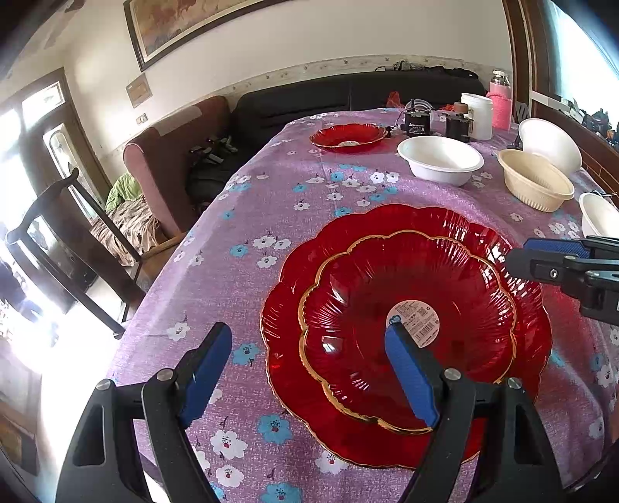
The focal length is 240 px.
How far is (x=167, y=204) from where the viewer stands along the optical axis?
3.769 feet

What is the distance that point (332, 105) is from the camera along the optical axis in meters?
1.300

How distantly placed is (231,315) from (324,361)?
0.336 feet

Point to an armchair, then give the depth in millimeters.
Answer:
[163, 170], 1051 millimeters

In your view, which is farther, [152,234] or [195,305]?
[152,234]

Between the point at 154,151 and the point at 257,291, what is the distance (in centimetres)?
122.5

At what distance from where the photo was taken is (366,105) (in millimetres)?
1241

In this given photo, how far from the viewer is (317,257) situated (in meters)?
0.191

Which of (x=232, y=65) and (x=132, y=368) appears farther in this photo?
(x=232, y=65)

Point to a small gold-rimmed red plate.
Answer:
(406, 317)

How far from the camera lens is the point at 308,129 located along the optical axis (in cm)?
58.7

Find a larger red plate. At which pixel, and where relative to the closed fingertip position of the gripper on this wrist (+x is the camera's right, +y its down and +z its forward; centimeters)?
(426, 221), offset (10.7, -7.1, 6.4)

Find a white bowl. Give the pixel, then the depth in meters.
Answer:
(440, 159), 0.323 meters

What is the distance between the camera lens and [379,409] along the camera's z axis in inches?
4.48

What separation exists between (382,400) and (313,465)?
0.060 m

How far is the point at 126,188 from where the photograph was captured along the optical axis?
180.7cm

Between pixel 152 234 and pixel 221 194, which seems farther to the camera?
pixel 152 234

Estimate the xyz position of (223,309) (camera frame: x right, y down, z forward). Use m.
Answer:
(-0.080, 0.046, 0.210)

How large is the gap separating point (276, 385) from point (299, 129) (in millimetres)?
646

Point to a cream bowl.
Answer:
[536, 186]

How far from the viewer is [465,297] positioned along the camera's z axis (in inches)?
6.44

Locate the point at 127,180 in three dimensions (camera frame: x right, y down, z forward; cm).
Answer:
(-184.8, -82.0, 179.6)

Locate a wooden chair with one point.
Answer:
(87, 248)
